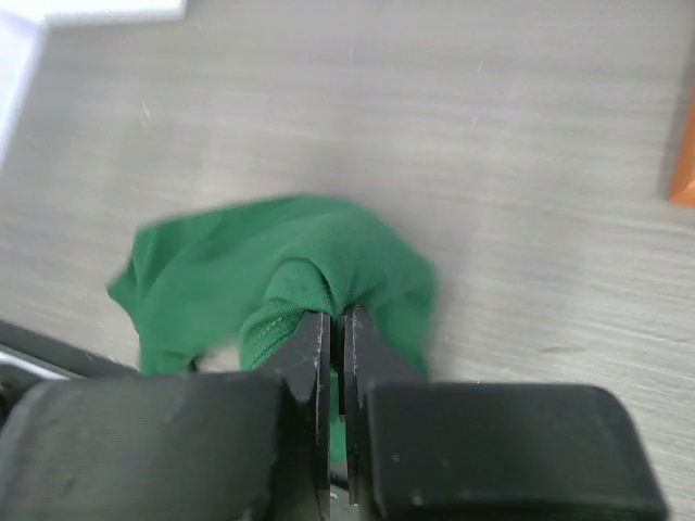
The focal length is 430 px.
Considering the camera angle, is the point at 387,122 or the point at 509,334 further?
the point at 387,122

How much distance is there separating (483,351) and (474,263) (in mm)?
89

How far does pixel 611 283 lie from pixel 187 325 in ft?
1.488

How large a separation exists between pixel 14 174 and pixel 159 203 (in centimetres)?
26.6

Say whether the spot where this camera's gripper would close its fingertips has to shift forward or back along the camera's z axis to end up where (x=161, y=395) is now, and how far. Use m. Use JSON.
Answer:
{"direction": "back", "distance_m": 0.116}

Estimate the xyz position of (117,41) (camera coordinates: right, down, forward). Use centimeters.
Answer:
(-33.7, -31.8, 61.3)

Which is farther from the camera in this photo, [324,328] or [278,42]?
[278,42]

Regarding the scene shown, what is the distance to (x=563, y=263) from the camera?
0.416 metres

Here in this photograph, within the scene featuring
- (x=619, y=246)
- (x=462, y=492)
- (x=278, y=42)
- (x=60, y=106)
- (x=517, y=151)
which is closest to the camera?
(x=462, y=492)

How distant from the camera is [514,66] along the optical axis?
45.9cm

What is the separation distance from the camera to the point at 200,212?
0.529 metres

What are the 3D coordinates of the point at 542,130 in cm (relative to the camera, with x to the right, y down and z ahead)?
(20.2, -13.5, 44.1)

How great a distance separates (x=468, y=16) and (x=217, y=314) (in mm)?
445

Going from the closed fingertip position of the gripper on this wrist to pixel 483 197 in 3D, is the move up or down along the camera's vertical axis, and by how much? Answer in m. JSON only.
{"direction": "up", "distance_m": 0.084}

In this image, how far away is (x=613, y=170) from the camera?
0.418 m

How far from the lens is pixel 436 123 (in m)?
0.471

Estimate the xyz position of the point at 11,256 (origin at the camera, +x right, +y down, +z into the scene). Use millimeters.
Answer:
(-481, -5, 599)

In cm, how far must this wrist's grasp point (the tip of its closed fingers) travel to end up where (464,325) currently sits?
30.9

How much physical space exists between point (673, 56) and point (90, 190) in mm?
707

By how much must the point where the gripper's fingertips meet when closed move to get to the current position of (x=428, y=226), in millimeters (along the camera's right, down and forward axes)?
(88, -54, 306)

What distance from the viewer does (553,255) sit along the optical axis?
420 millimetres

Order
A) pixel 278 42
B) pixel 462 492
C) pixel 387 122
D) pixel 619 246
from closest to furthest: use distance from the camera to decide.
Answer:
pixel 462 492 < pixel 619 246 < pixel 387 122 < pixel 278 42

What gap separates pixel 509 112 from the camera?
0.452 meters

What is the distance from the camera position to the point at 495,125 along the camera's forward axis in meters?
0.454

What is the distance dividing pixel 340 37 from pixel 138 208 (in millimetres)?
339

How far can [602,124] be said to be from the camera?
1.400 ft
